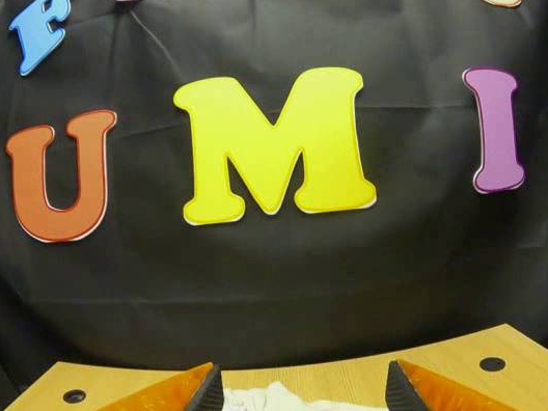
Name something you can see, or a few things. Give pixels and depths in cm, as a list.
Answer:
- black cloth wall (292,284): 60.3 cm

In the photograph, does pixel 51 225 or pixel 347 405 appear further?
pixel 51 225

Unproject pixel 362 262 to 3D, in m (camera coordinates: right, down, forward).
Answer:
(0.165, 0.119, 0.594)

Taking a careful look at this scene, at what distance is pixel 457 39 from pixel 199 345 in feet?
2.984

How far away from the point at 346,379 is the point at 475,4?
0.971 m

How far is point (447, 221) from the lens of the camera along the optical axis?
586 millimetres

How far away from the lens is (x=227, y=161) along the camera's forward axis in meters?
0.591

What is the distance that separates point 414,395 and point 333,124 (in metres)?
0.549

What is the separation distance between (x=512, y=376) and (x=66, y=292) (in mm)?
930

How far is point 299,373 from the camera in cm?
54.6

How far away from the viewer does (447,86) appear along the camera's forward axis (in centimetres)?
56.6

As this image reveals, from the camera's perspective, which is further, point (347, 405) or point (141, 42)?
point (141, 42)

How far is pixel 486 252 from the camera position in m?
0.596

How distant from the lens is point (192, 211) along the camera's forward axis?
1.961 feet

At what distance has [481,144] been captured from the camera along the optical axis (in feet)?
1.860

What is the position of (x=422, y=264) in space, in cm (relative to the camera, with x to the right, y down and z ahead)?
(29.1, 12.9, 59.4)

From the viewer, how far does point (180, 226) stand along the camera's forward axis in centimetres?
60.4
